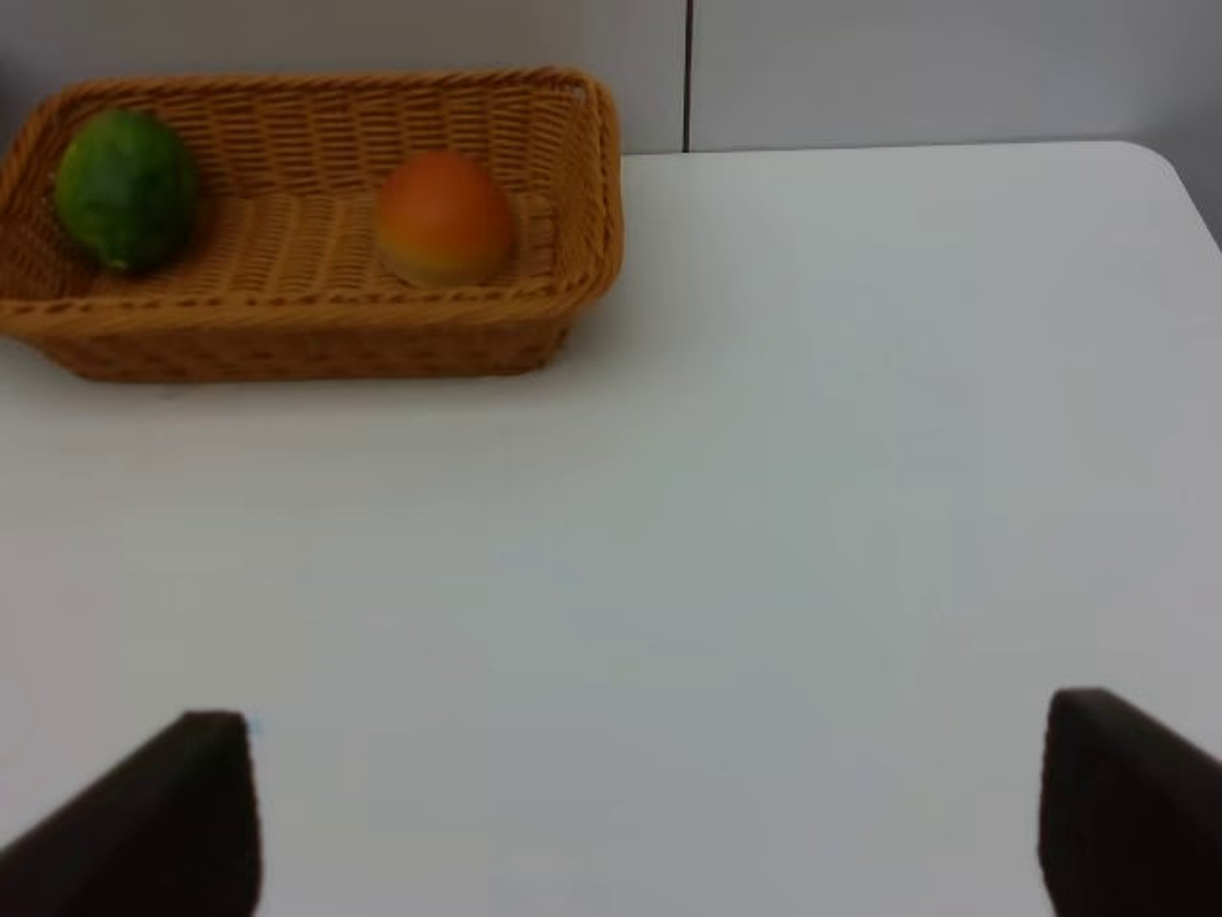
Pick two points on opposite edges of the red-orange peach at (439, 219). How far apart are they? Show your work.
Real size ≈ 6.5 cm
Opposite edges: (377, 219), (512, 219)
Size in pixels = 512 - 377 = 135 px
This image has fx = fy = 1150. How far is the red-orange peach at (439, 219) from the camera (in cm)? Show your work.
Depth = focal length * real size / size in pixels = 1150 * 6.5 / 135 = 55.4 cm
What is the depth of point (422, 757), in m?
0.406
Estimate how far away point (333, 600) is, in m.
0.455
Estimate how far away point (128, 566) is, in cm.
47.1
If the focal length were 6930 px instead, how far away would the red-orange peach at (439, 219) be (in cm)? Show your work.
Depth = focal length * real size / size in pixels = 6930 * 6.5 / 135 = 333.7 cm
